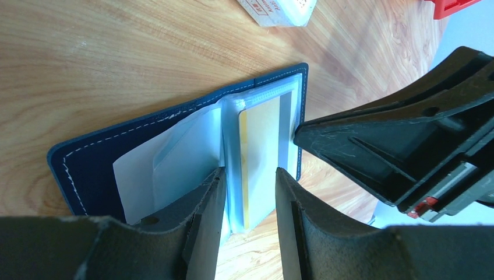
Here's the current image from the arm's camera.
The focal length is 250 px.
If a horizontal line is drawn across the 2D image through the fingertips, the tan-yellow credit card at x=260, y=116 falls above it.
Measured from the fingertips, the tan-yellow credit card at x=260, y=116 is 3.3 centimeters away.
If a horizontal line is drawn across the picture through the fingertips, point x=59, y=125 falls above it.
